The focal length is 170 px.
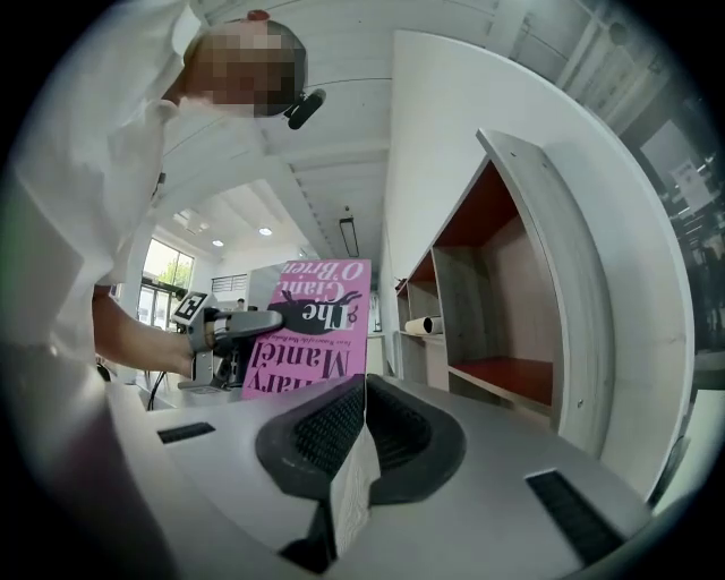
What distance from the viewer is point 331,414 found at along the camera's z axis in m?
0.068

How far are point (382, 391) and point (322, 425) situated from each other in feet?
0.124

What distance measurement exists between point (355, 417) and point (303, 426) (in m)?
0.046

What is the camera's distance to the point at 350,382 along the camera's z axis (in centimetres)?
9.1

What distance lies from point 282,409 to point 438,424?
0.207ft

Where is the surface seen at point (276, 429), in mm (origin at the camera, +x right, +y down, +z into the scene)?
(-31, 49, 46)

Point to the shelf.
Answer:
(532, 296)

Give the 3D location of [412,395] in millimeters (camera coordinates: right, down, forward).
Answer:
(24, 53, 76)

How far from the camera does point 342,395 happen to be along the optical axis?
0.078m

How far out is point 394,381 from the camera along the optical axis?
0.097 meters

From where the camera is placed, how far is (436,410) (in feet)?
0.201

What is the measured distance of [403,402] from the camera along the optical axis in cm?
7.1

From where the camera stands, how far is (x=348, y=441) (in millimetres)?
80

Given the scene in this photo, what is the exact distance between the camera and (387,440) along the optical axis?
3.08 inches
